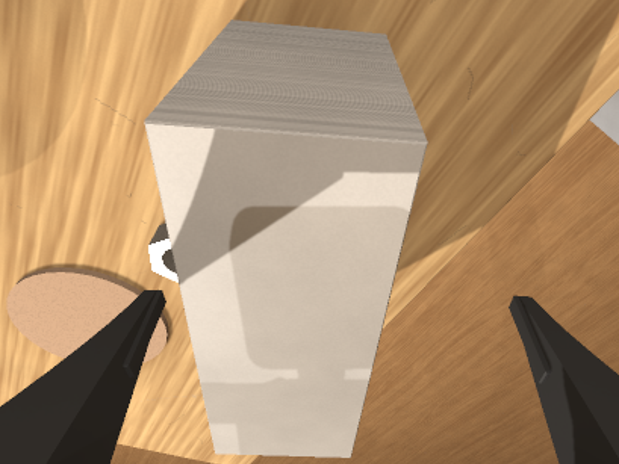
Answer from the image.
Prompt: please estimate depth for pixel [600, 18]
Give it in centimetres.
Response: 15.2 centimeters

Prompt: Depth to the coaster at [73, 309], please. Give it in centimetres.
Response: 27.4 centimeters

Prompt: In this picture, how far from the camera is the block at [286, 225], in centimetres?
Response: 10.6 centimeters

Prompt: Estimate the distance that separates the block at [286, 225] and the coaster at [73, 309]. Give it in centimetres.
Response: 22.6 centimeters

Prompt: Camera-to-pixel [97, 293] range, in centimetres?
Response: 26.4 centimeters

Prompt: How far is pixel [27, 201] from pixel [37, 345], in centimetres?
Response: 13.3 centimeters

